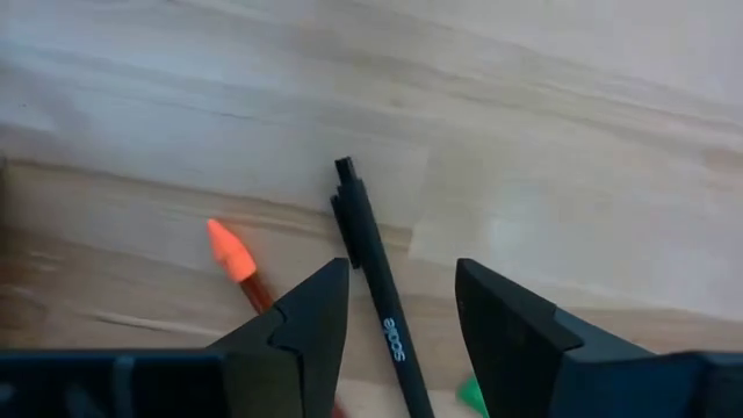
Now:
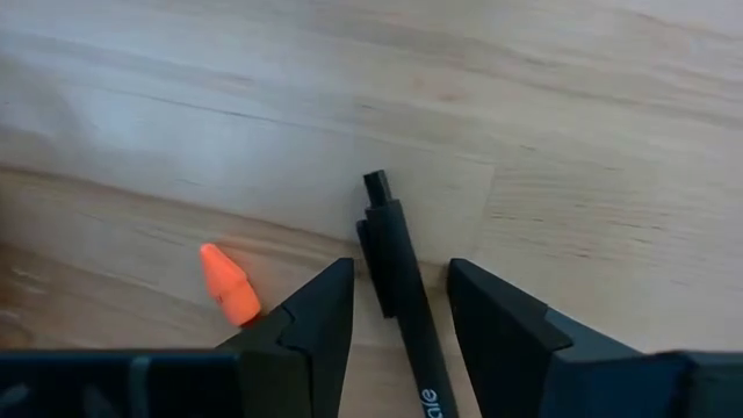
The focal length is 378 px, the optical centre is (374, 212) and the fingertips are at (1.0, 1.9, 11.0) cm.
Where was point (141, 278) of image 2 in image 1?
[149, 251]
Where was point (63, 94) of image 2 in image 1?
[69, 98]
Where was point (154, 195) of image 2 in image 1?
[160, 182]
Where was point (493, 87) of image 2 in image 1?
[427, 96]
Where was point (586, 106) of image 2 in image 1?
[491, 110]
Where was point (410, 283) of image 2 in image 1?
[373, 244]
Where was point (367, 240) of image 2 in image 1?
[339, 211]
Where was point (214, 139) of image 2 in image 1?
[210, 135]
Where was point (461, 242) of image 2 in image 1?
[408, 209]
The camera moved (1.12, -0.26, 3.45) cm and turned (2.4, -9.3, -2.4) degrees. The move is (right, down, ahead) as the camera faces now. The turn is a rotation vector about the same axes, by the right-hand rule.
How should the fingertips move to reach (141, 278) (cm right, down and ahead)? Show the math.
In image 1: (149, 251)
Lens distortion: small
With the camera's turn undone = (149, 251) rotated by (-2.4, 9.3, 2.4) degrees = (223, 256)
Parallax in x = 223 − 141 = 82 px
Pixels from centre = 223 − 374 = -151 px
Depth = (focal length × move right − pixels from centre × move ahead) / parallax = (378 × 1.12 − (-151) × 3.45) / 82 = (423.36 − (-520.95)) / 82 = 944.31 / 82 = 11.5 cm
Right of the camera = (x − centre x) × depth / focal length = (141 − 374) × 11.5 / 378 = -7.1 cm
Down from the camera = (y − centre y) × depth / focal length = (278 − 212) × 11.5 / 378 = 2.0 cm
Offset = (right, down, depth) − fingertips = (-7.1, 2.0, 11.5) − (1.0, 1.9, 11.0) = (-8.1, 0.1, 0.5) cm
Between the fingers? no
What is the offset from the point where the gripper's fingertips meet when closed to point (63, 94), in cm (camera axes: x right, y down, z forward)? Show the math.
In image 1: (69, 98)
Lens distortion: small
With the camera's turn undone = (69, 98) rotated by (-2.4, 9.3, 2.4) degrees = (166, 116)
Parallax in x = 166 − 63 = 103 px
Pixels from centre = 166 − 374 = -208 px
Depth = (focal length × move right − pixels from centre × move ahead) / parallax = (378 × 1.12 − (-208) × 3.45) / 103 = (423.36 − (-717.6)) / 103 = 1140.96 / 103 = 11.1 cm
Right of the camera ≈ -9.3 cm
Down from the camera ≈ -3.5 cm
Offset = (right, down, depth) − fingertips = (-9.3, -3.5, 11.1) − (1.0, 1.9, 11.0) = (-10.3, -5.4, 0.1) cm
Between the fingers? no
